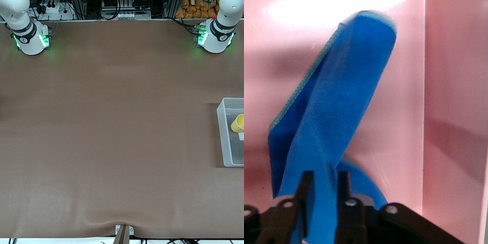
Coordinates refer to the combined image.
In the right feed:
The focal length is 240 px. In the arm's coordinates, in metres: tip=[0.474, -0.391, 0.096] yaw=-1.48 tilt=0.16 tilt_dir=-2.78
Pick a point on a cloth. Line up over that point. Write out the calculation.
Cloth: at (340, 113)
Spot straight below the gripper: (326, 168)
Gap right in the image ≈ 0.012 m
Gap up in the image ≈ 0.037 m
Image right, in the arm's axes = (cos(yaw), sin(yaw)) = (cos(-1.48), sin(-1.48)) = (0.091, -0.996)
Image up, in the arm's axes = (-sin(yaw), cos(yaw)) = (0.996, 0.091)
Move = gap right × image right + gap up × image up = 0.012 × (0.091, -0.996) + 0.037 × (0.996, 0.091) = (0.038, -0.009) m
Goal = tip + move = (0.474, -0.391) + (0.038, -0.009) = (0.512, -0.400) m
Length of the move = √(0.038² + (-0.009)²) = 0.039 m
Lined up before moving (within 0.02 m)? 0.039 ≥ 0.02, so no
